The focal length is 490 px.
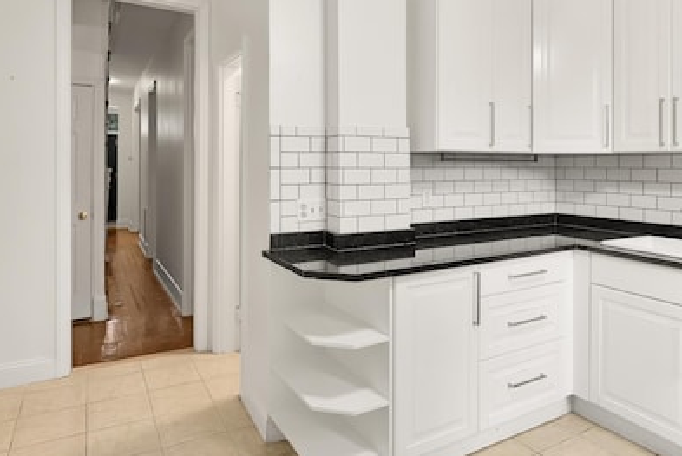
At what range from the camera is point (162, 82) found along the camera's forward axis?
5.88 m

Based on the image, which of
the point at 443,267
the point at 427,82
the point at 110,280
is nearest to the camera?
the point at 443,267

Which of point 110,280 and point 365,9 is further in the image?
point 110,280

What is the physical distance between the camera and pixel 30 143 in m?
2.99

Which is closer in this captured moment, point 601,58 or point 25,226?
point 601,58

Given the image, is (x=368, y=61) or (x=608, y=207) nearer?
(x=368, y=61)

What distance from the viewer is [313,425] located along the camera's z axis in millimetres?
2273

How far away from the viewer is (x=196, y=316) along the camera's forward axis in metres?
3.59

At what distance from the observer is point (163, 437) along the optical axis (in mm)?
2545

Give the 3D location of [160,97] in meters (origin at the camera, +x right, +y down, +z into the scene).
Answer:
(-2.14, -1.59, 5.93)

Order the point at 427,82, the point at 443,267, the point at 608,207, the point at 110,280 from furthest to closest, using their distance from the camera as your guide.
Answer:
1. the point at 110,280
2. the point at 608,207
3. the point at 427,82
4. the point at 443,267

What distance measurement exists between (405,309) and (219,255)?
1.81 metres

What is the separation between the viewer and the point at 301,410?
2416mm

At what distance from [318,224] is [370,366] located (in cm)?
72

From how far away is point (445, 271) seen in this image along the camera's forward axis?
82.6 inches

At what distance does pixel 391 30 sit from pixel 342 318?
143 cm

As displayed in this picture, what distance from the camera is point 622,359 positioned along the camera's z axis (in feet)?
7.54

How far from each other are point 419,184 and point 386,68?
2.50 ft

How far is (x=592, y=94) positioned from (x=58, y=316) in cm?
341

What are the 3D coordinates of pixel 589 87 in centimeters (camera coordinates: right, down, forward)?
(143, -81, 263)

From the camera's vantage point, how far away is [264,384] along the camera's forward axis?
8.20ft

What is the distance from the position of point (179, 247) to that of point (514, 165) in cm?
313

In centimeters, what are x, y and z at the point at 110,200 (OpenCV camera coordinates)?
(-460, -62, 1028)
